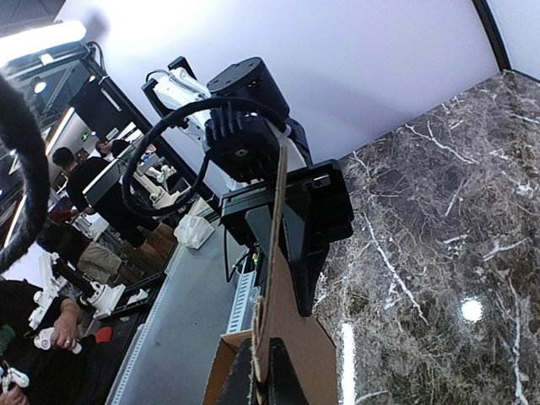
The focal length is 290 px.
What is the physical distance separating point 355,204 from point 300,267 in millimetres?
443

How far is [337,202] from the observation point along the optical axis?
0.227m

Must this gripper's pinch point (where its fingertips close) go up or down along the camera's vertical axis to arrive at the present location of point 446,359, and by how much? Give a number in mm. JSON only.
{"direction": "down", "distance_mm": 128}

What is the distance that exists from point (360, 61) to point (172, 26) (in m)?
0.506

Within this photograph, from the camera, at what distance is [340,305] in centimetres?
42.1

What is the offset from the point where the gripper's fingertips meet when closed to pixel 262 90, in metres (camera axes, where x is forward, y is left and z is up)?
(0.139, 0.000, 0.147)

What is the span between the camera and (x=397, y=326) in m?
0.329

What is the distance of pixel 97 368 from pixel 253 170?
1.007 m

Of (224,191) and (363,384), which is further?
(224,191)

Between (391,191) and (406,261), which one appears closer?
(406,261)

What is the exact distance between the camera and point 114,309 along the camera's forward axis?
958 millimetres

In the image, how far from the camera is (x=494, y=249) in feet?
0.987

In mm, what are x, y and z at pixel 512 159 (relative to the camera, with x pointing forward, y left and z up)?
(363, -430, 76)

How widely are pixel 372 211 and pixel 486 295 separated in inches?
11.35

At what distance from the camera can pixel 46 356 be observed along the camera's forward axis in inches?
28.05

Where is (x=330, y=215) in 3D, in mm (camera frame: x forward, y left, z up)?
(229, -55, -10)

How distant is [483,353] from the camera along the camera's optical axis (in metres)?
0.223

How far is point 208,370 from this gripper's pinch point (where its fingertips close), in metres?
0.477

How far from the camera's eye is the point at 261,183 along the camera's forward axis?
0.729 feet

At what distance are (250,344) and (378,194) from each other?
0.533m

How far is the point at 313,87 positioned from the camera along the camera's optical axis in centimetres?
71.4

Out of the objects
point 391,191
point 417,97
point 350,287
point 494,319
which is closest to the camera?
point 494,319

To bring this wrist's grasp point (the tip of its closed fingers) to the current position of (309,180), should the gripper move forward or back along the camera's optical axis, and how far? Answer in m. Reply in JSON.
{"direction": "forward", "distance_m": 0.116}

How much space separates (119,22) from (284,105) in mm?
721

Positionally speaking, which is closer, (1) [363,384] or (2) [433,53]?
(1) [363,384]

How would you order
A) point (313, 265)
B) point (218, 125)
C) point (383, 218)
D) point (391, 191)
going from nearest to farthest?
point (218, 125) → point (313, 265) → point (383, 218) → point (391, 191)

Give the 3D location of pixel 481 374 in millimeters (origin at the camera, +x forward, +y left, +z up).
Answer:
(209, -234, -183)
